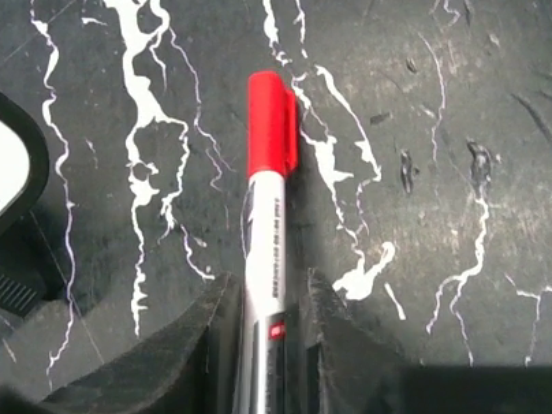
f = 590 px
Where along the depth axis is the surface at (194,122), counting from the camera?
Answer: Maybe 20.5 centimetres.
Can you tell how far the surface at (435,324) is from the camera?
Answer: Its depth is about 16.8 centimetres.
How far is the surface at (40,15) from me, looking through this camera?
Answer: Close to 23.5 centimetres.
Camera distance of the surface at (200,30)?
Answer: About 21.2 centimetres from the camera.
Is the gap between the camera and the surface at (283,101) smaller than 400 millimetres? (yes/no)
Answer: Yes
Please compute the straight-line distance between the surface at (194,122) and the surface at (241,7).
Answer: ~4.4 centimetres
